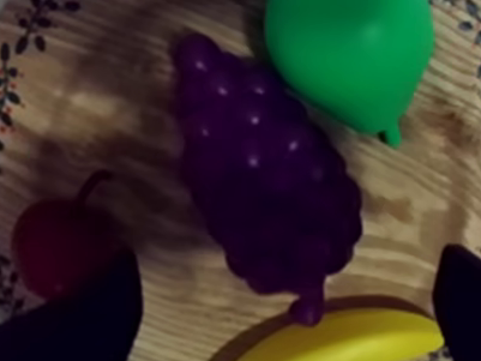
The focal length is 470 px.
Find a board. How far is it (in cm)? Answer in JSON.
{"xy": [20, 108], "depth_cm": 20.6}
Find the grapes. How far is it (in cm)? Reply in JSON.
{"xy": [266, 174], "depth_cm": 17.8}
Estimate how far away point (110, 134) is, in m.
0.22
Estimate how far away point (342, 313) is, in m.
0.24
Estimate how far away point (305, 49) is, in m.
0.16
